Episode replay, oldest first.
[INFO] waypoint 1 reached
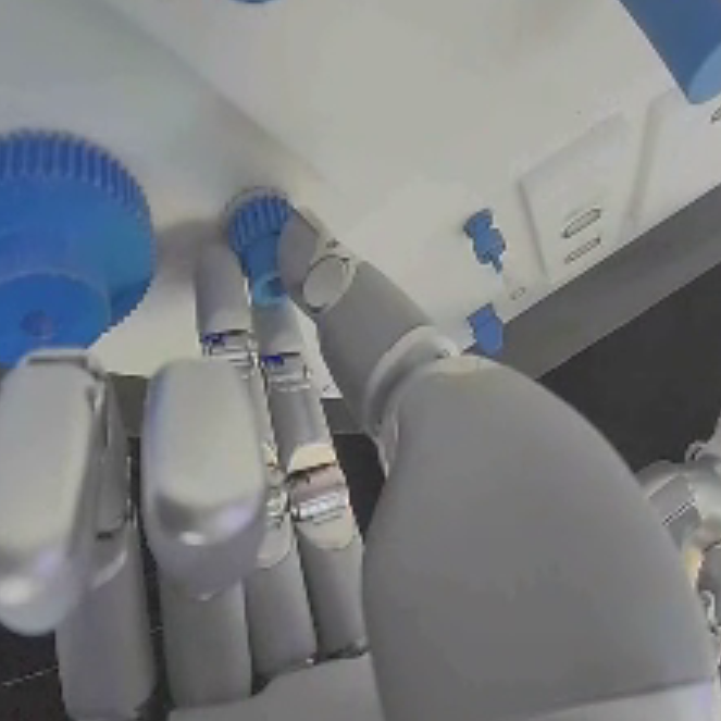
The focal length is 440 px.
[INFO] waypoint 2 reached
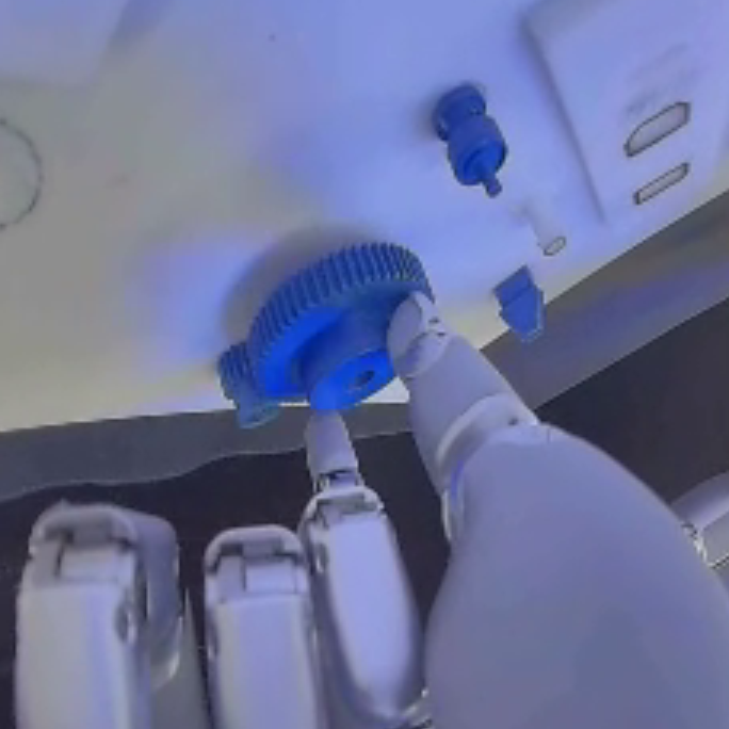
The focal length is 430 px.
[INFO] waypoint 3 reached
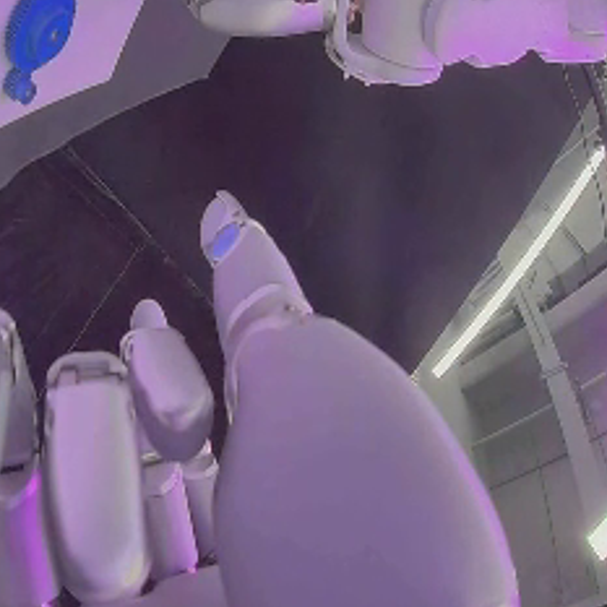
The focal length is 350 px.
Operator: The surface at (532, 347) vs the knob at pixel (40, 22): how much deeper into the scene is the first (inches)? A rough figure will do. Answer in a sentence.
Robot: How much farther the surface at (532, 347) is than the knob at pixel (40, 22) from the camera: 97 inches.
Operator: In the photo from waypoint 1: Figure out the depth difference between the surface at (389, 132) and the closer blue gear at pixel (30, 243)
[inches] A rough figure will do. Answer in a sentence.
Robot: Along the optical axis, the surface at (389, 132) is offset behind the blue gear at pixel (30, 243) by 1 inch.
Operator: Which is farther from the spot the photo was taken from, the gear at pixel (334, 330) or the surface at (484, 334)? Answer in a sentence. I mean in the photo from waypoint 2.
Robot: From the camera's viewpoint, the farther of the gear at pixel (334, 330) and the surface at (484, 334) is the surface at (484, 334).
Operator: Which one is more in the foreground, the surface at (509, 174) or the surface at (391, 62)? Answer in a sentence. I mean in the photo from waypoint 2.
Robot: Checking the surface at (509, 174) against the surface at (391, 62), the one with less depth is the surface at (391, 62).
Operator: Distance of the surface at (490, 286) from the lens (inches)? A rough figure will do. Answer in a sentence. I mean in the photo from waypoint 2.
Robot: By my estimate, the surface at (490, 286) is 8 inches from the camera.
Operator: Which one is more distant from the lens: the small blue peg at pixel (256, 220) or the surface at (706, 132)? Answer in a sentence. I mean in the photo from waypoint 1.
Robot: Of the two, the small blue peg at pixel (256, 220) and the surface at (706, 132), the farther is the surface at (706, 132).
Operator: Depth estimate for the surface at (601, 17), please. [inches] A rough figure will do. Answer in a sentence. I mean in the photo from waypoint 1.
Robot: From the lens, the surface at (601, 17) is about 4 inches away.
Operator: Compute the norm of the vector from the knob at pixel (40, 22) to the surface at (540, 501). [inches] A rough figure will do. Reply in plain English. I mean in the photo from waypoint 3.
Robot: Straight-line distance, the knob at pixel (40, 22) to the surface at (540, 501): 122 inches.
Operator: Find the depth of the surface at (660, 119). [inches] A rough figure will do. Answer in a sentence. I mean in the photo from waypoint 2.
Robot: From the lens, the surface at (660, 119) is about 4 inches away.
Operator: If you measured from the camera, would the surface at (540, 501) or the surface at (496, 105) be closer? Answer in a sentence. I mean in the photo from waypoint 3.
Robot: In the depth comparison of the surface at (540, 501) and the surface at (496, 105), the closer one is the surface at (496, 105).
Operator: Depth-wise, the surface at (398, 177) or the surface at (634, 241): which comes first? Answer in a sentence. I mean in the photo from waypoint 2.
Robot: Depth-wise, of the surface at (398, 177) and the surface at (634, 241), the nearer is the surface at (398, 177).
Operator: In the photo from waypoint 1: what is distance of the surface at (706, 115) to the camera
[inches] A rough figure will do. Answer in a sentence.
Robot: Along the camera's viewing axis, the surface at (706, 115) is 6 inches out.
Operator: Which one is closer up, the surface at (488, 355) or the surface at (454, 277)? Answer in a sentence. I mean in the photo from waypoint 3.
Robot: Of the surface at (488, 355) and the surface at (454, 277), the lower depth value goes to the surface at (454, 277).
